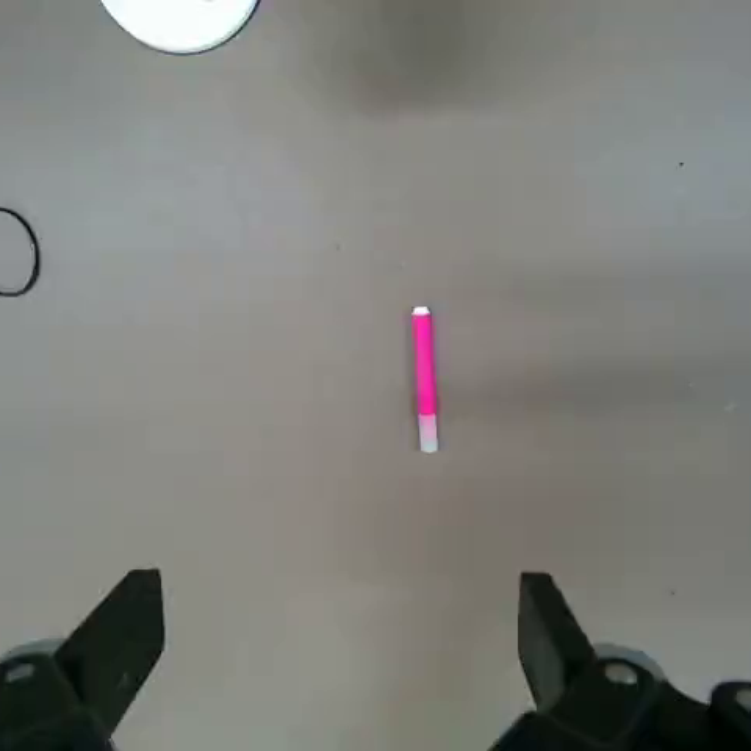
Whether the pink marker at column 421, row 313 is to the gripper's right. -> yep
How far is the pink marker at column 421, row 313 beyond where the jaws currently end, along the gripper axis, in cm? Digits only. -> 39.1
